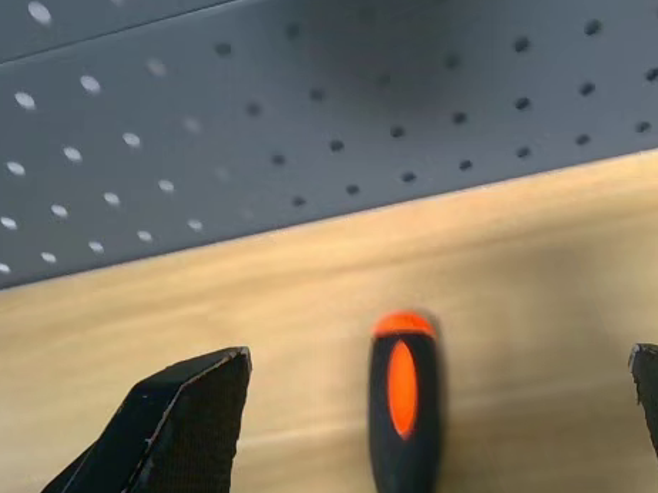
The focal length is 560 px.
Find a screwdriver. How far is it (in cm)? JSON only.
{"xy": [405, 452], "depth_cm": 18.7}
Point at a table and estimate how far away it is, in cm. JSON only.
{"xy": [576, 329], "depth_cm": 21.3}
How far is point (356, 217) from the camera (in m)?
0.265
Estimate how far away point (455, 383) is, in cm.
21.2
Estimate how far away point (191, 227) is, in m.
0.269
